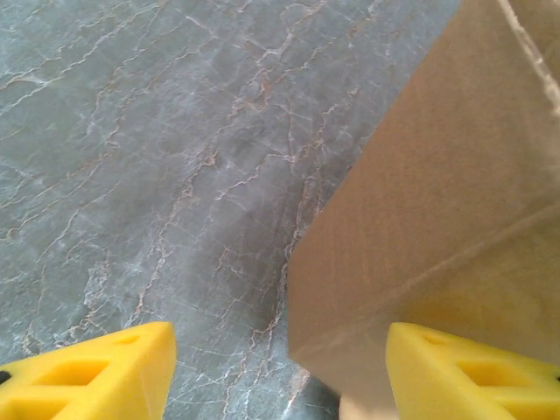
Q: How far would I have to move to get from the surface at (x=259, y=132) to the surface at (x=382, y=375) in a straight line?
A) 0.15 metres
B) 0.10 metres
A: A) 0.15 metres
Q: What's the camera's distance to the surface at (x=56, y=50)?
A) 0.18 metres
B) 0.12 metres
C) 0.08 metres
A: A) 0.18 metres
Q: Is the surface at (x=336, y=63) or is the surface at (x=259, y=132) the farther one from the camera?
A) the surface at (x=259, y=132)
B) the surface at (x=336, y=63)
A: B) the surface at (x=336, y=63)
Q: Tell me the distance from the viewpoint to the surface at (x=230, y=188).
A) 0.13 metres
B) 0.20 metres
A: B) 0.20 metres
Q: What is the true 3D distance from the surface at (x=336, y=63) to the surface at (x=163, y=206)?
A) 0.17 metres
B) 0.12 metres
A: A) 0.17 metres
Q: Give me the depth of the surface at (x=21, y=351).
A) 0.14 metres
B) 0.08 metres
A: A) 0.14 metres
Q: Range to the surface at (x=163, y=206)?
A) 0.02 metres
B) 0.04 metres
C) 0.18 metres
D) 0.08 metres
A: C) 0.18 metres
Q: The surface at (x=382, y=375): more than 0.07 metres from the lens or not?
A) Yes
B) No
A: A) Yes
